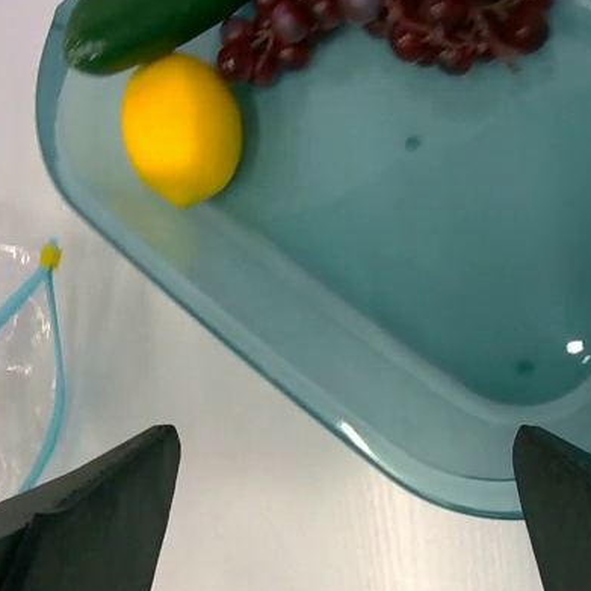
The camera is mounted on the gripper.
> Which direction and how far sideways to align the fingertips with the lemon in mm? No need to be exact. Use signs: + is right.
-88
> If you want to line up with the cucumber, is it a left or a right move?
left
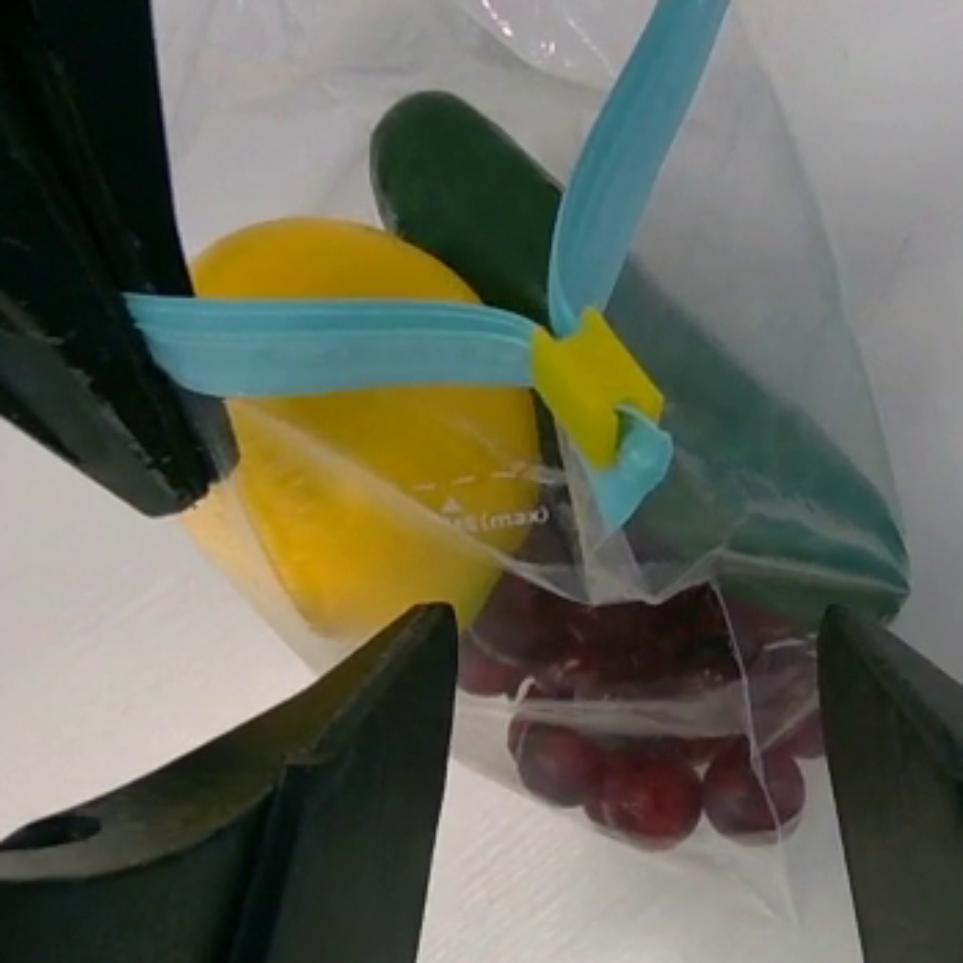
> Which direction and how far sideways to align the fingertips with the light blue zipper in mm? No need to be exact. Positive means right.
-44
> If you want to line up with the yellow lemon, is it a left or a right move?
left
